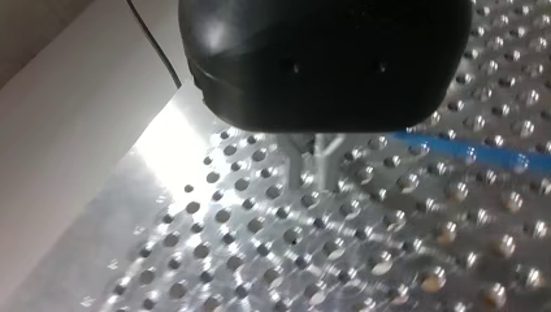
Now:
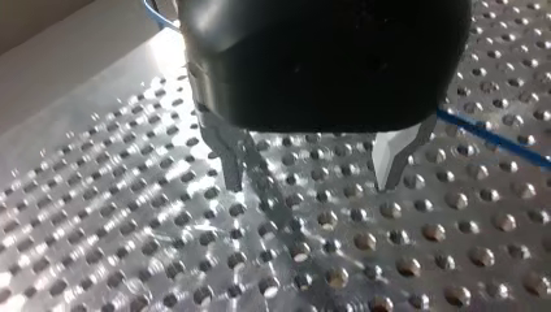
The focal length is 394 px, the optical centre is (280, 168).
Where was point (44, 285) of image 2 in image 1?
out of view
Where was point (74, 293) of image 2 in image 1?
out of view
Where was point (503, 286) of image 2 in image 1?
out of view
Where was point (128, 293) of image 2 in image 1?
out of view
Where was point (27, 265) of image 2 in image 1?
out of view
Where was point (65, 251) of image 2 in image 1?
out of view
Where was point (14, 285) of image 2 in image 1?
out of view
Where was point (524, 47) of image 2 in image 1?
out of view
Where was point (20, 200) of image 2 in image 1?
out of view
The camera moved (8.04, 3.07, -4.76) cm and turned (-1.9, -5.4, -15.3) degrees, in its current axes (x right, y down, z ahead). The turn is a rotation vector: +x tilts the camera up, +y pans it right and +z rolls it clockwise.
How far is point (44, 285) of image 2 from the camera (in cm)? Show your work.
Same point in image 1: out of view, so can't triangulate
Depth ≈ 18.7 cm
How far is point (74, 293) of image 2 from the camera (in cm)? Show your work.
Same point in image 1: out of view, so can't triangulate
Depth ≈ 18.1 cm
